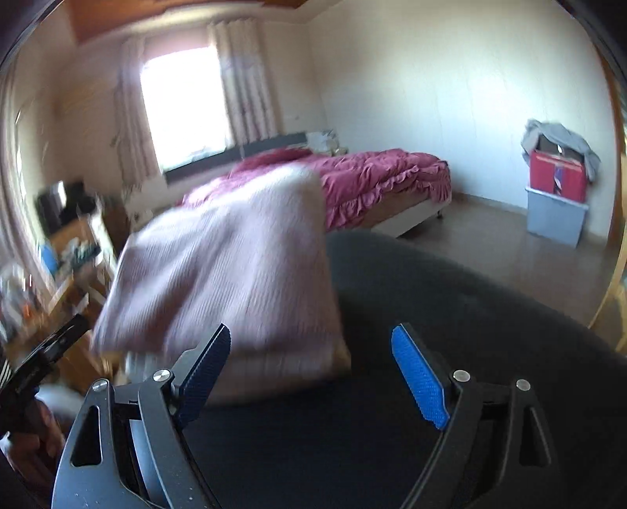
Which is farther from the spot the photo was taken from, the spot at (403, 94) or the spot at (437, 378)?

the spot at (403, 94)

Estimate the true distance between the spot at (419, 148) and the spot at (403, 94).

~0.66 metres

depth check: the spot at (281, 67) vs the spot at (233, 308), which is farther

the spot at (281, 67)

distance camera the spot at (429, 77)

~1.68 metres

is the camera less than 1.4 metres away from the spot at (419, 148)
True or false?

false

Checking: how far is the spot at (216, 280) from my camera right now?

~0.20 metres

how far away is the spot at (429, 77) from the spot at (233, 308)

~2.75 metres

